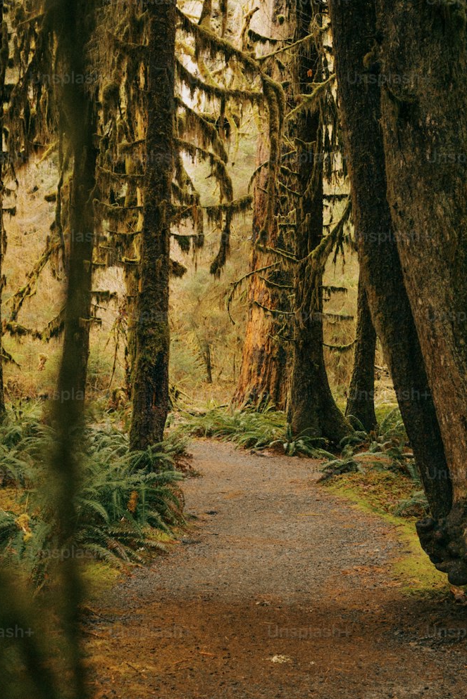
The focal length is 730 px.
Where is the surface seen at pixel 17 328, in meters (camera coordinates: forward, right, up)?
(11.89, -3.45, 0.34)

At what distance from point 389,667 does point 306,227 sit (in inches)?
351

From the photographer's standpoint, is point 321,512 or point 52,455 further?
point 321,512

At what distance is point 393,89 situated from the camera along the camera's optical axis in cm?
485

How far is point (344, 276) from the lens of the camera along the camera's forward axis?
65.0 feet

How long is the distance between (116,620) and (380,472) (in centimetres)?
598

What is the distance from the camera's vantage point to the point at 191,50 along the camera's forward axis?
12.7 meters

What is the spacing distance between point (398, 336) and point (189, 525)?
3.66 metres

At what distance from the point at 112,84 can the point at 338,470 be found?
19.9ft

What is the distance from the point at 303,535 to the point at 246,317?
9192mm

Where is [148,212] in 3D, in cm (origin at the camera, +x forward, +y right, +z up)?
(836, -96, 155)

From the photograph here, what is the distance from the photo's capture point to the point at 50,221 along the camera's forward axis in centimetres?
1467

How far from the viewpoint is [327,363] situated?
17.9m

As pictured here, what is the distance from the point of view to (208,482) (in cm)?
1029

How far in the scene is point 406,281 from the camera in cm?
496

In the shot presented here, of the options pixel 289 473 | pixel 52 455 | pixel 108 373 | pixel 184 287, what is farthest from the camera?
pixel 184 287

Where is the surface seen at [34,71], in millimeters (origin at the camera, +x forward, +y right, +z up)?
(1051, -281, 395)

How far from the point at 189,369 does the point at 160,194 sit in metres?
13.2

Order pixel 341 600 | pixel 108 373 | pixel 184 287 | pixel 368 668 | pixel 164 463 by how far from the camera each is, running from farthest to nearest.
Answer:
pixel 184 287
pixel 108 373
pixel 164 463
pixel 341 600
pixel 368 668

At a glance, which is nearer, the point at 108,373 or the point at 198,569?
the point at 198,569

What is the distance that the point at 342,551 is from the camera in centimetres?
702

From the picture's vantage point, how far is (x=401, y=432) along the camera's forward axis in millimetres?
11780

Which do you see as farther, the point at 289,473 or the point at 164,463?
the point at 289,473
